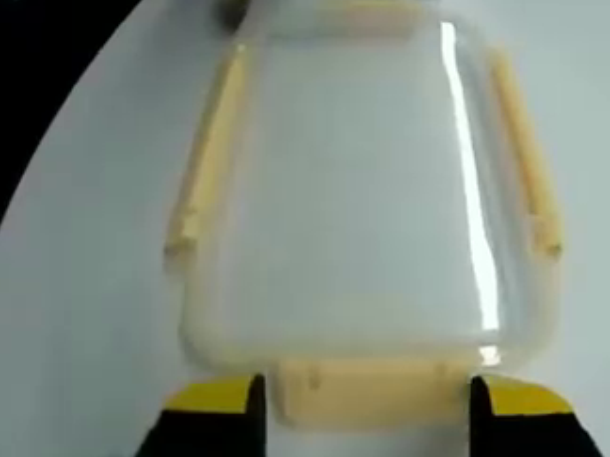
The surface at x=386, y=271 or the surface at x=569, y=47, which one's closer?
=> The surface at x=386, y=271
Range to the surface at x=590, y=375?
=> 5 inches
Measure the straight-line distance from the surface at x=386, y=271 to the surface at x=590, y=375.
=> 4 inches
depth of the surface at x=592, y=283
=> 5 inches
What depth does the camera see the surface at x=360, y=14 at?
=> 10 inches
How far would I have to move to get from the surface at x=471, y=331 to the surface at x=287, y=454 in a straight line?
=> 3 inches
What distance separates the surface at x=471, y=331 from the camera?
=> 5 inches
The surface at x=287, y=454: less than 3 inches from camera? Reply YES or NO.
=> NO
